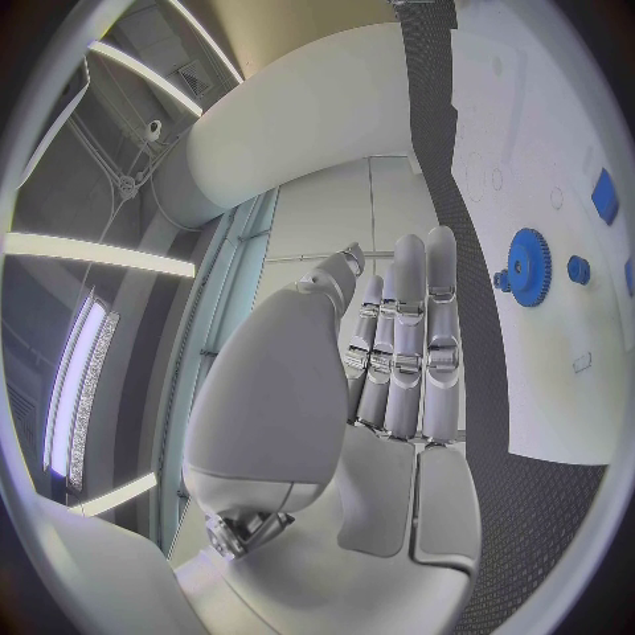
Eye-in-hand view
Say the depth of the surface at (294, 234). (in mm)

Close to 1413 millimetres.

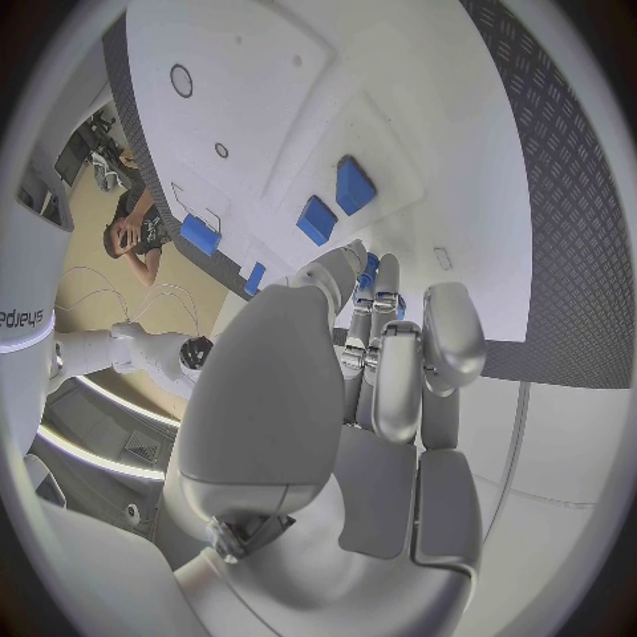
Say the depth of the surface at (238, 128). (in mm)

Close to 82 millimetres.

